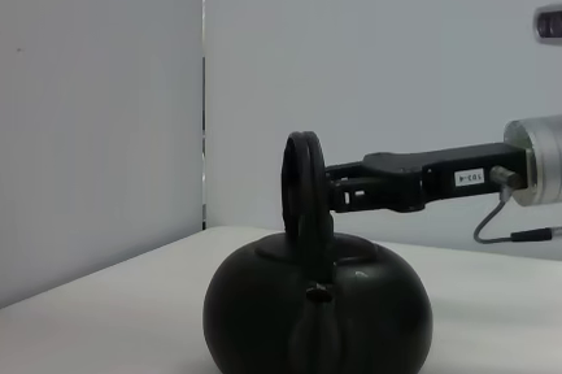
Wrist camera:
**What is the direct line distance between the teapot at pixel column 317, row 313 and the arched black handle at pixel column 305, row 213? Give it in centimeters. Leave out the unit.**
5.5

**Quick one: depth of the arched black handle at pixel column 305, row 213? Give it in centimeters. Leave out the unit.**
43.5

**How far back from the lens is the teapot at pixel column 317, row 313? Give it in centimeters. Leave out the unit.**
42.0

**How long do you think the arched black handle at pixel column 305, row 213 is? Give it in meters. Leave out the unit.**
0.086

